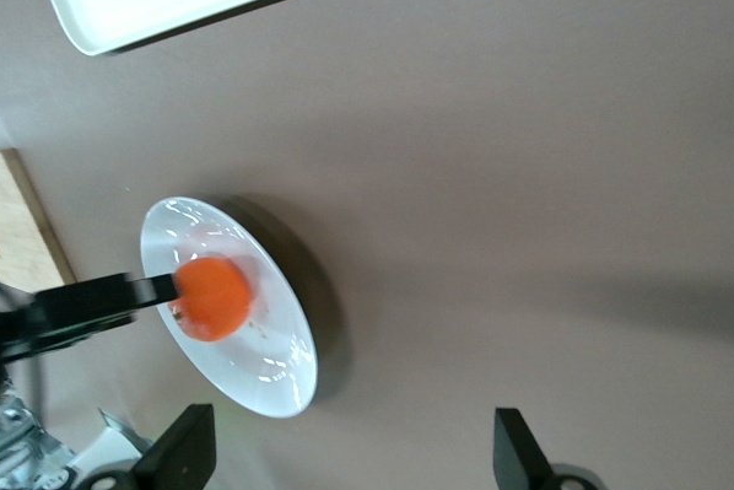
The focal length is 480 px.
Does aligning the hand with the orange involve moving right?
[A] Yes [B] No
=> B
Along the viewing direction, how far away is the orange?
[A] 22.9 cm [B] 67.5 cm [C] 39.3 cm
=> C
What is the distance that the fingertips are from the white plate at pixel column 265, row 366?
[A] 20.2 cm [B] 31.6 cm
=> B
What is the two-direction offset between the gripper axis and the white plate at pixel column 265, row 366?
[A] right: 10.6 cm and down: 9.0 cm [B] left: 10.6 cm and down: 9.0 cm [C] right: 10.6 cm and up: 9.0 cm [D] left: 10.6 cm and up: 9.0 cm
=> B
